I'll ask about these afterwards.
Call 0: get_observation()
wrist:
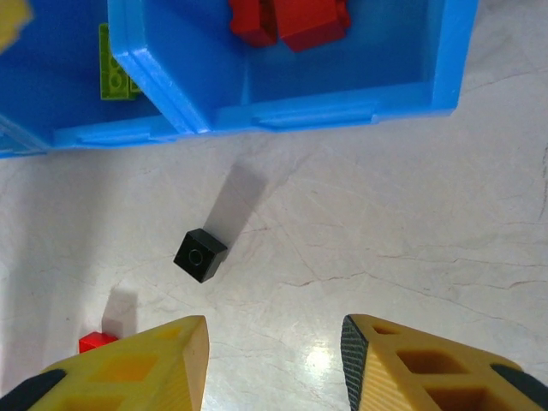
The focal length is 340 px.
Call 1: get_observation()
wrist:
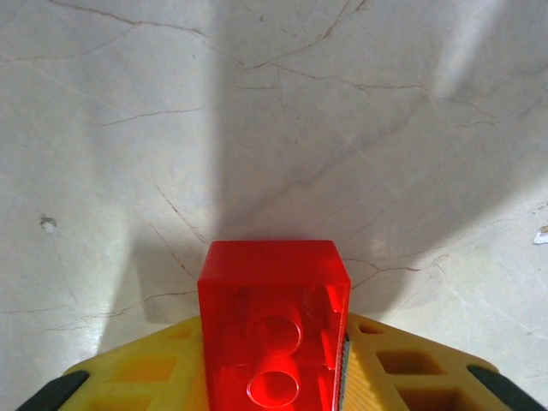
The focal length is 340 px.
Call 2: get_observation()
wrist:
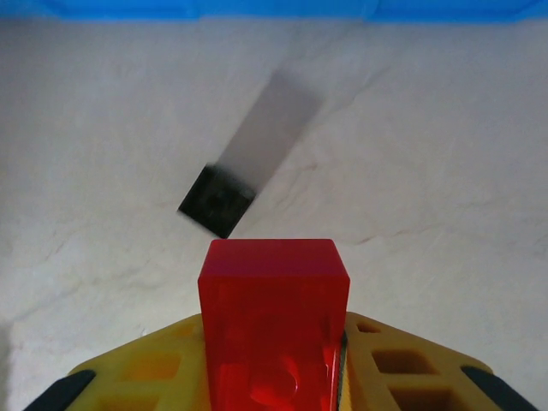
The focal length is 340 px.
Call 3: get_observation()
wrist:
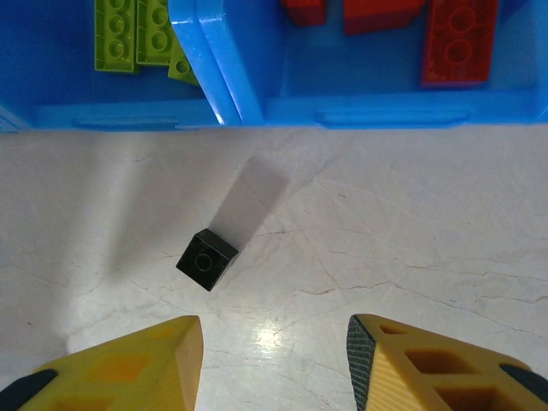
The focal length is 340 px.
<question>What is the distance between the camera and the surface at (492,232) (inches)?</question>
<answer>8.5</answer>
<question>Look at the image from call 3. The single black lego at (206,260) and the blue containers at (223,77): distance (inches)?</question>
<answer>5.3</answer>
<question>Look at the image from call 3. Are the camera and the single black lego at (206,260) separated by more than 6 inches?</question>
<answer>yep</answer>
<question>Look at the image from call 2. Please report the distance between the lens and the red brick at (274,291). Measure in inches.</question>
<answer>2.8</answer>
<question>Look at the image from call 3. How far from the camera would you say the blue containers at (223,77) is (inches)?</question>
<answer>5.9</answer>
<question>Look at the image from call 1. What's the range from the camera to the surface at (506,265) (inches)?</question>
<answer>3.8</answer>
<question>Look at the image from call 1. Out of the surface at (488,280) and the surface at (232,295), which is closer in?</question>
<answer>surface at (232,295)</answer>
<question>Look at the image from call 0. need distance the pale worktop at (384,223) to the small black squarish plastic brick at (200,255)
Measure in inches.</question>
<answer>5.7</answer>
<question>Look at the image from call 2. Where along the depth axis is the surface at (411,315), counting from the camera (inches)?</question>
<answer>8.2</answer>
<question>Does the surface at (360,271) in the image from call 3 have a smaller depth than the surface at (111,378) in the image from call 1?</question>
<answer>nope</answer>
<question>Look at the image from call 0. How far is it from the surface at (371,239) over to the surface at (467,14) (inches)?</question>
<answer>5.8</answer>
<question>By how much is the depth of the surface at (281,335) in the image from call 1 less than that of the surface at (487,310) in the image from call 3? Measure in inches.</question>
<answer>5.8</answer>
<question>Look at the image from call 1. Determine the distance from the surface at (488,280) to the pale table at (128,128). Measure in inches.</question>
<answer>4.2</answer>
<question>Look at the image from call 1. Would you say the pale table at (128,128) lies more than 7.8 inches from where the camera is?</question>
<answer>nope</answer>
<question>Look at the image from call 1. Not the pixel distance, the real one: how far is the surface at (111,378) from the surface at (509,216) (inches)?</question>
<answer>4.1</answer>
